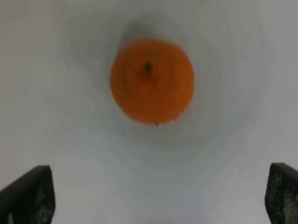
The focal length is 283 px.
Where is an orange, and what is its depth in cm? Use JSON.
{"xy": [151, 79], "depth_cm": 23.6}
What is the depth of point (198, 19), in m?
0.32
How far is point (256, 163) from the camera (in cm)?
30.0
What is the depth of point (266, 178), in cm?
29.8
